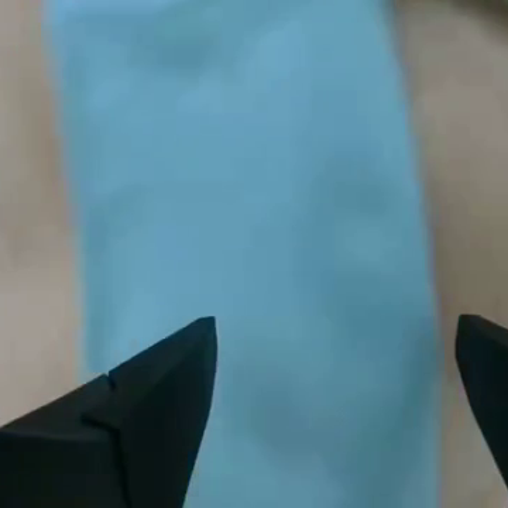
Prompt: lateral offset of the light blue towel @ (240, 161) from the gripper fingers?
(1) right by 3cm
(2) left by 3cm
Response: (2) left by 3cm

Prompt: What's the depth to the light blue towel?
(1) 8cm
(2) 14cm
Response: (2) 14cm

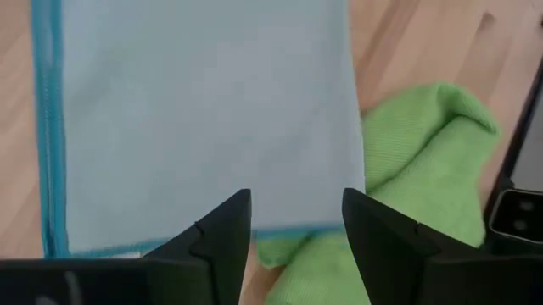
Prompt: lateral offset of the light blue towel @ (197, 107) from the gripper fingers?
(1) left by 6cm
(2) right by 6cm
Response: (1) left by 6cm

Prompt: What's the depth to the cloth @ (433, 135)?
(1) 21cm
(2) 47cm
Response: (1) 21cm

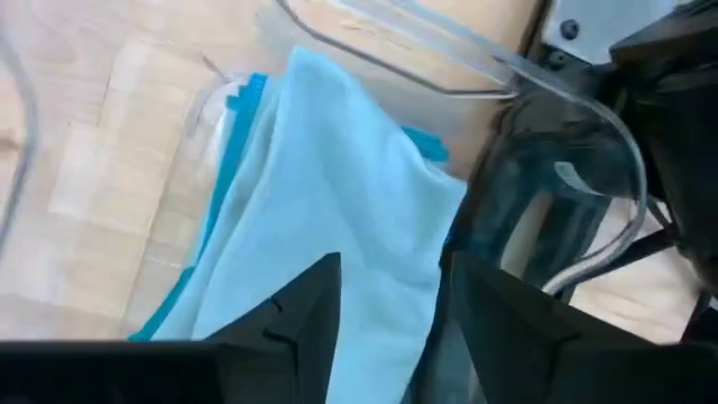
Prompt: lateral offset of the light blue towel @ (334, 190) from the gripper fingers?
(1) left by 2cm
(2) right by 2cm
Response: (1) left by 2cm

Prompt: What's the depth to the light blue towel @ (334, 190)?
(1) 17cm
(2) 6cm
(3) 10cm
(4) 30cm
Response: (1) 17cm

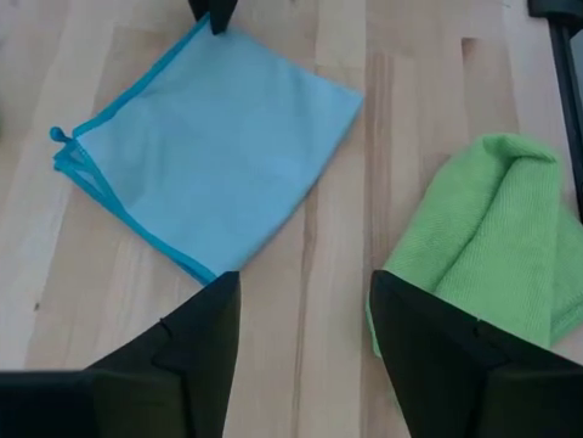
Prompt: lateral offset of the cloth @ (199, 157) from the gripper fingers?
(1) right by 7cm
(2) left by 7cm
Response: (2) left by 7cm

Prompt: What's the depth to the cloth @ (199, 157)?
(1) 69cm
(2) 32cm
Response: (2) 32cm

